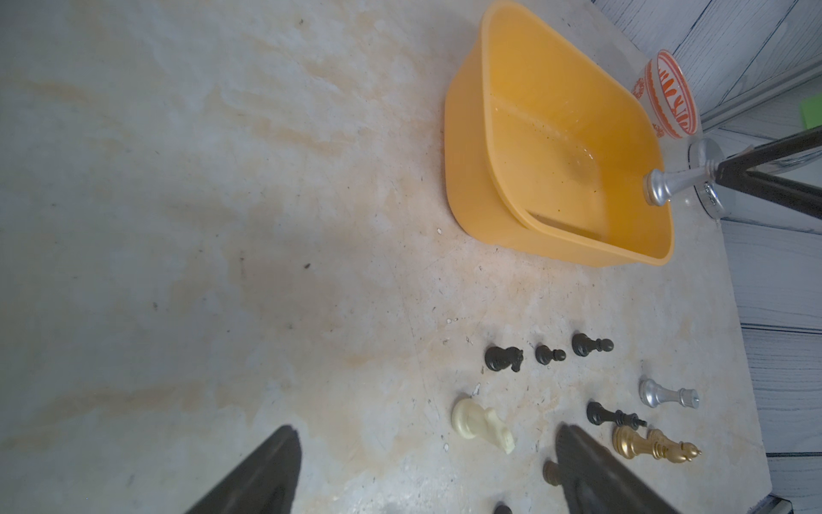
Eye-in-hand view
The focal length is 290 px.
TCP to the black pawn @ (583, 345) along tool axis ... 148 mm
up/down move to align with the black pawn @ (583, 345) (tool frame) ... 93 mm down
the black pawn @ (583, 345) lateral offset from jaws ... 154 mm right
